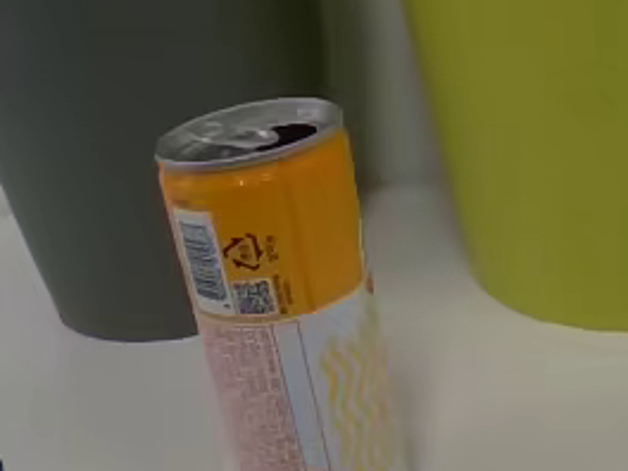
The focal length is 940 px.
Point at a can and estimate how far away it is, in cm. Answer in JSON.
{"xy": [265, 224], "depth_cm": 23.6}
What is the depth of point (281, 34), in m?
0.41
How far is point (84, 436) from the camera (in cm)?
37.2
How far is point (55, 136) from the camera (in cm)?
39.1
